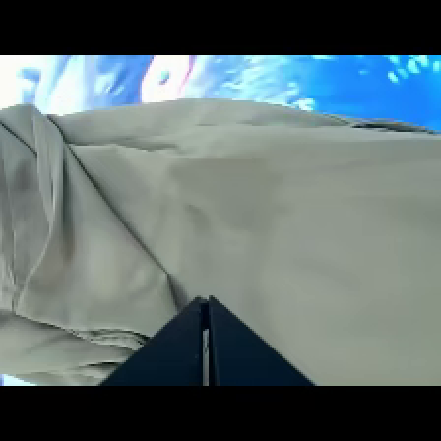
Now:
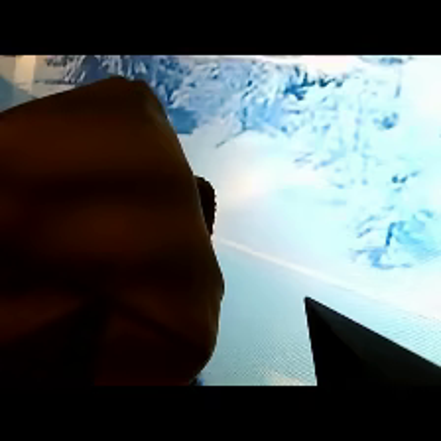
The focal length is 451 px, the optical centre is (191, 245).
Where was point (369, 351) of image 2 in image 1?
on the gripper
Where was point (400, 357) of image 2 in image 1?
on the gripper
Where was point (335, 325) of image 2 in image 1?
on the gripper
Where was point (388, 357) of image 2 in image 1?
on the gripper
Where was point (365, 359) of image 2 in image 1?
on the gripper
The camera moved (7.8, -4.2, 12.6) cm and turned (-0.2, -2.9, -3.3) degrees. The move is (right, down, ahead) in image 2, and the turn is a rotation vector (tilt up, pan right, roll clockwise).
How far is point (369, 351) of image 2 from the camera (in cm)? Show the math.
Same point in image 1: it moves with the camera, so can't triangulate
Estimated depth: about 12.3 cm
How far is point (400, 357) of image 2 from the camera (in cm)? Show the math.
Same point in image 1: it moves with the camera, so can't triangulate
Estimated depth: about 11.8 cm
